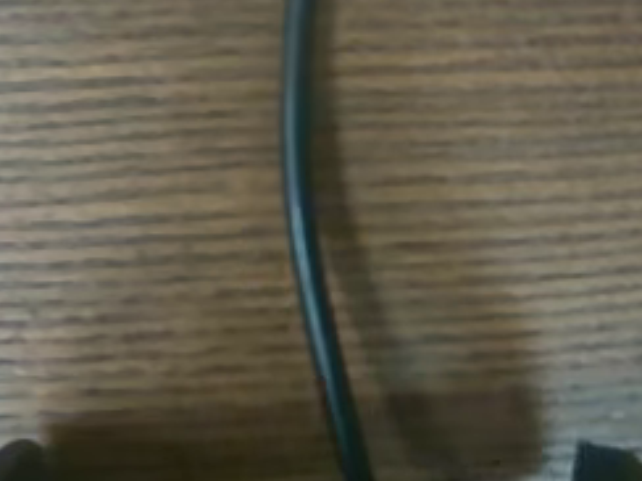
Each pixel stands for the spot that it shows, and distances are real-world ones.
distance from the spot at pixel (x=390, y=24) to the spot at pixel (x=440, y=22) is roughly 0.2 inches
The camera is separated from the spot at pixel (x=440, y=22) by 3.8 inches.
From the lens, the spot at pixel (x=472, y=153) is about 3.9 inches away.
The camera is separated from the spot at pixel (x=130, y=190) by 3.8 inches.
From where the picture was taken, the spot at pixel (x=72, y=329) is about 3.9 inches away.
